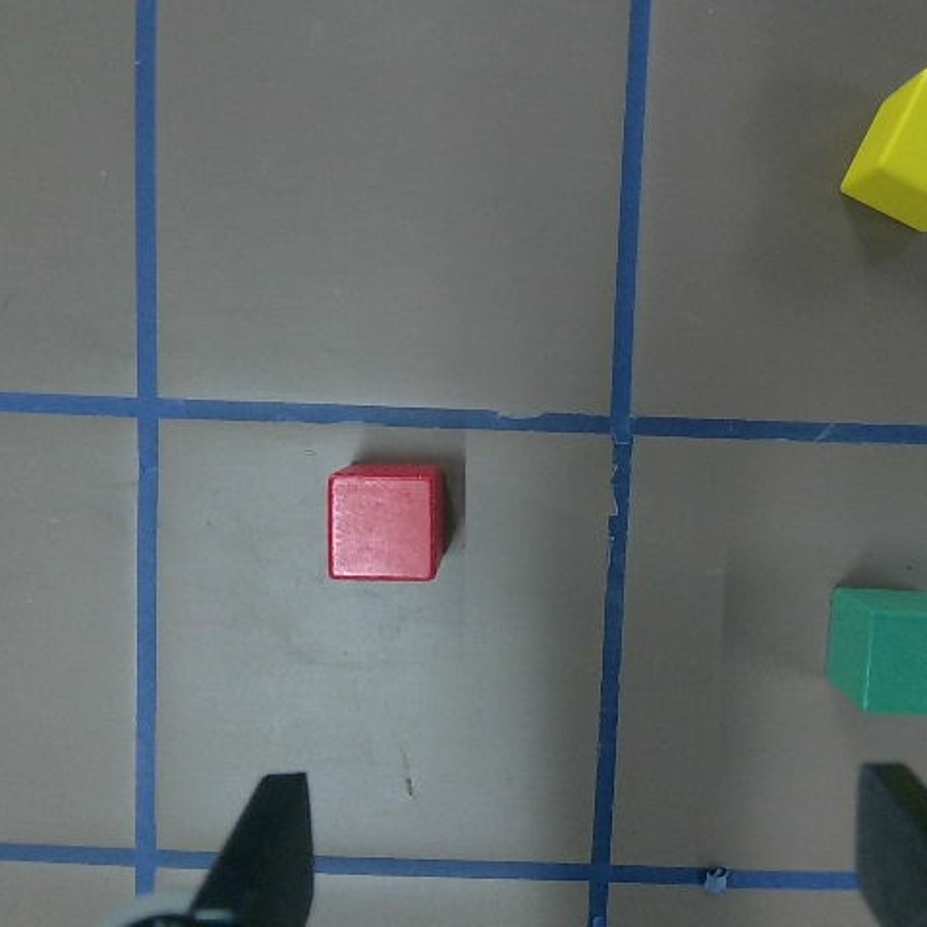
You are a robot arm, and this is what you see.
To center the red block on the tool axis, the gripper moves 3 inches to the left and 0 inches up.
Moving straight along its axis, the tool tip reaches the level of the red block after 10 inches.
